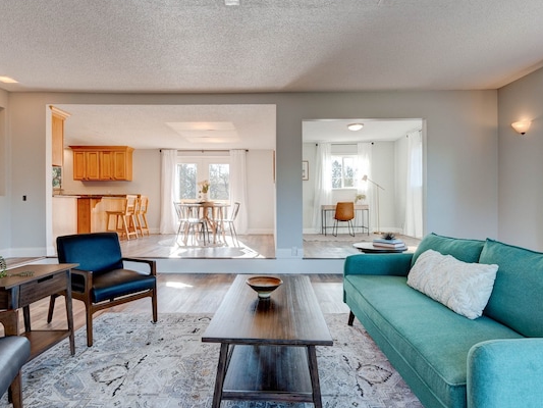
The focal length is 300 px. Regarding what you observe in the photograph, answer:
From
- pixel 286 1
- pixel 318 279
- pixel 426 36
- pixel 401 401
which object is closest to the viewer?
pixel 401 401

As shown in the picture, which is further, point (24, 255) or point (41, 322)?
point (24, 255)

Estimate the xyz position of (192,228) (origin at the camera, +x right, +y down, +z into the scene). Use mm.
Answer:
(-2028, 636, 7800)

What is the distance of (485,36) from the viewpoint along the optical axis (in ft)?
9.68

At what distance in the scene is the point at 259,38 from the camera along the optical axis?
2.99 meters

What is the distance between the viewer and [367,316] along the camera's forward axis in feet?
6.57

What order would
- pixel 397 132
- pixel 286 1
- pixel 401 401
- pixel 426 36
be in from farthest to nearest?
1. pixel 397 132
2. pixel 426 36
3. pixel 286 1
4. pixel 401 401

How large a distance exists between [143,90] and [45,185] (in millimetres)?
2095

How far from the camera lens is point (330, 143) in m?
8.24

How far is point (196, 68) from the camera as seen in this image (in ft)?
12.1

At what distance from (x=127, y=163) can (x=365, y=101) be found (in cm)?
637

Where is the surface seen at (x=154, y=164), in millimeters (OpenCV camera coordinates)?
(-3262, -1097, 8502)

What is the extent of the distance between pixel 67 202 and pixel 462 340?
687cm

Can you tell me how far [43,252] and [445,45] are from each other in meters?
5.96

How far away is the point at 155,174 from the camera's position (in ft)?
27.9

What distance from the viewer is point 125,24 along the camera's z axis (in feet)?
8.99

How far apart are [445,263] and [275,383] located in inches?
50.7

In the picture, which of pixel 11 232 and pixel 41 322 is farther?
pixel 11 232

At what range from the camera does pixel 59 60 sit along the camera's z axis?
3.48 meters

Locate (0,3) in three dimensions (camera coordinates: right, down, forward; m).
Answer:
(-2.18, -1.61, 2.46)

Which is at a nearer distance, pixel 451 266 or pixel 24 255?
pixel 451 266

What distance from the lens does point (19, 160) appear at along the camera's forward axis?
4.65 metres

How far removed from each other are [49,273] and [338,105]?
4.04m
